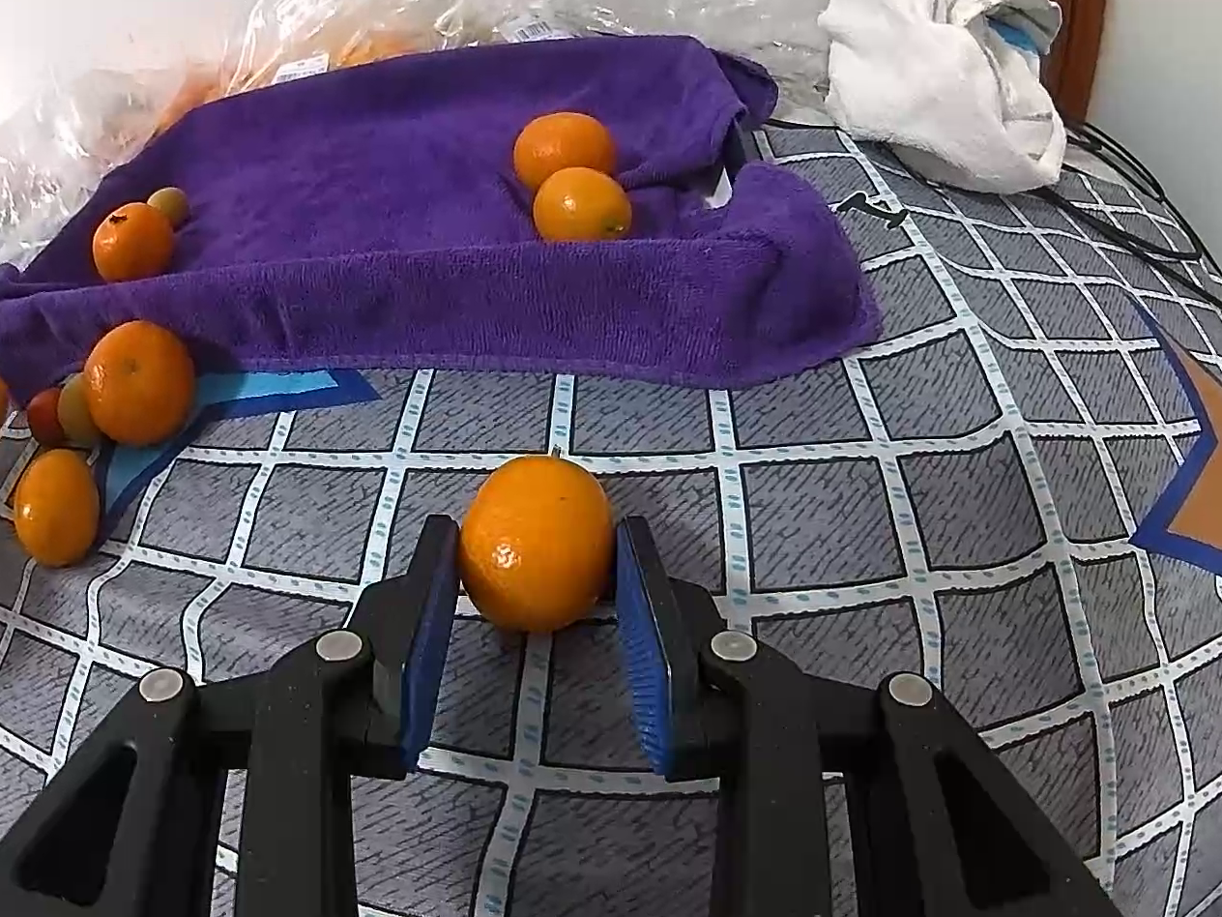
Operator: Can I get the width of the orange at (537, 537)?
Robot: About 1.2 inches.
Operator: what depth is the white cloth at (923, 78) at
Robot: About 7.5 inches.
